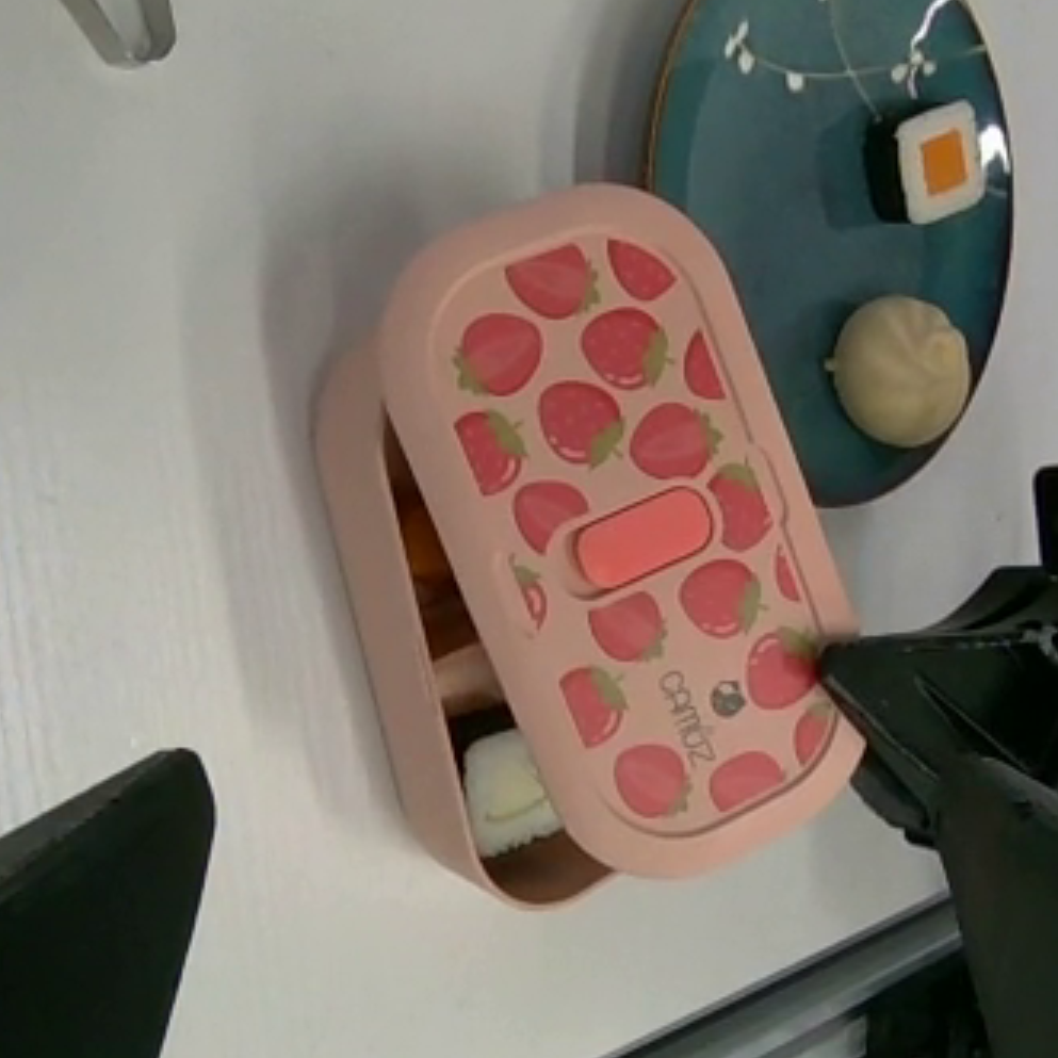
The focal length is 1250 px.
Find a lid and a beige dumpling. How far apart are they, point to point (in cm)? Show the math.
Lid: at (580, 407), depth ≈ 33.4 cm
Beige dumpling: at (899, 353), depth ≈ 47.3 cm
Offset in the image plane ≈ 12.8 cm
Depth offset = 47.3 − 33.4 = 13.9 cm
Distance = √(offset in the image plane² + depth offset²) = √(12.8² + 13.9²) = 18.9 cm
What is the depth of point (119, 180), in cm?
31.5
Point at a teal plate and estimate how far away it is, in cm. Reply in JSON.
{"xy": [765, 110], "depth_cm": 45.0}
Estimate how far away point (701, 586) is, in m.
0.34
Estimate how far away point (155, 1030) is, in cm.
13.0
